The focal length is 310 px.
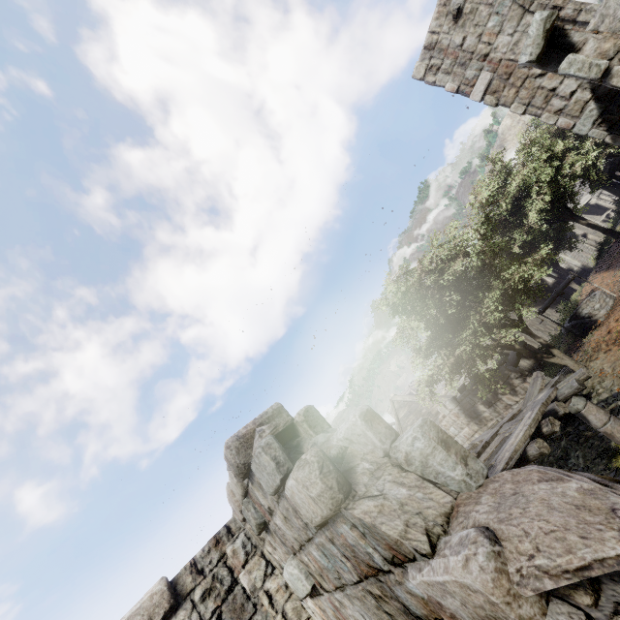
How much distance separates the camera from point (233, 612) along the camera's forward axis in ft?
14.4

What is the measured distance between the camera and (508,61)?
8.48 metres

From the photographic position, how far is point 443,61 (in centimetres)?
950

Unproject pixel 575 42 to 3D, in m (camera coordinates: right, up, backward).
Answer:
(3.26, 3.28, -3.80)

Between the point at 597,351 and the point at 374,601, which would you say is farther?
the point at 597,351

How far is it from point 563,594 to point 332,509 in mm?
1191

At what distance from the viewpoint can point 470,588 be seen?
1347 mm

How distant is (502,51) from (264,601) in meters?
13.2

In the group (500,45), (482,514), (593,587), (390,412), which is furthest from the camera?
(390,412)

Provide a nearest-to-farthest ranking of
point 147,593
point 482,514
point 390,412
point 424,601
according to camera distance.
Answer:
point 482,514 < point 424,601 < point 147,593 < point 390,412

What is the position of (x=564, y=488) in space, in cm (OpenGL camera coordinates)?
(118, -83, -143)

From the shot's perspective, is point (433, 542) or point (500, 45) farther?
point (500, 45)

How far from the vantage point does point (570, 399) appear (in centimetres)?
761

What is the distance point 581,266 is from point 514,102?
95.1 ft

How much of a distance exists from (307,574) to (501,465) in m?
4.11

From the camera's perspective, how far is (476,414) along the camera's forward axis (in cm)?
1293

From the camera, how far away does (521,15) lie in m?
7.95

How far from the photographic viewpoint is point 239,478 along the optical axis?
11.1ft

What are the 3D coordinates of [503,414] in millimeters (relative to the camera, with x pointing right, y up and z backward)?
(7501, -4042, -12031)

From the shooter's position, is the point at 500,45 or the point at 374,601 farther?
the point at 500,45

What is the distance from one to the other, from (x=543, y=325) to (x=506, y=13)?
72.1 feet

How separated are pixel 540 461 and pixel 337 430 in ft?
37.6

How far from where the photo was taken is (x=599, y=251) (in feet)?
97.8
